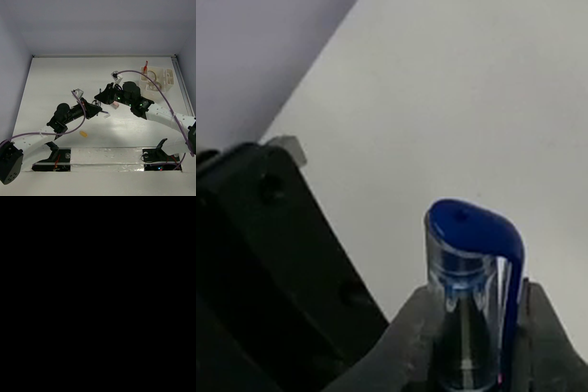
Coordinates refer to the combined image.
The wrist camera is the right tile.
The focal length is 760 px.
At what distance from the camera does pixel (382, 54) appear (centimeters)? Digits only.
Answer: 60.6
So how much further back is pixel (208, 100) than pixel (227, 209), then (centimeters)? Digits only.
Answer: 51.2
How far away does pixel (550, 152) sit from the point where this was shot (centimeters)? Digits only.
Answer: 44.1
